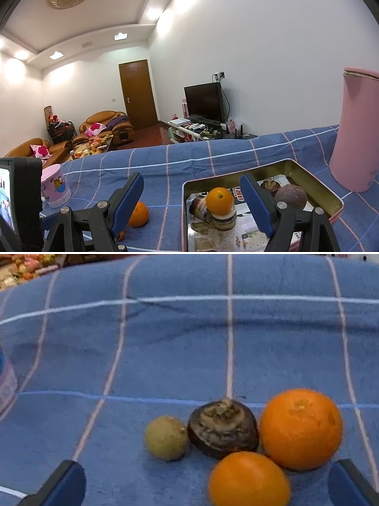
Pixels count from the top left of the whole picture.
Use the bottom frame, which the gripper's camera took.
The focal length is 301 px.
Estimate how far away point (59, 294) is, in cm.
26.4
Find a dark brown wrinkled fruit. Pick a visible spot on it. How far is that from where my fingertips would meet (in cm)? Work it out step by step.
Where the fingertips would meet: at (205, 456), depth ≈ 13.1 cm
Dark brown wrinkled fruit: at (223, 429), depth ≈ 16.1 cm
Forward = object depth − fingertip depth = 16.1 − 13.1 = 3.0 cm
Right of the fingertips ≈ 1.0 cm
Down from the fingertips ≈ -0.7 cm
Straight-line distance = √(forward² + right² + down²) = √(3.0² + 1.0² + (-0.7)²) = 3.2 cm
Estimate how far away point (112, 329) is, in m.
0.247
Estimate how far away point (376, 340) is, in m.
0.212
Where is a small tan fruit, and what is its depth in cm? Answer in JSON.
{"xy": [167, 445], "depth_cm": 15.9}
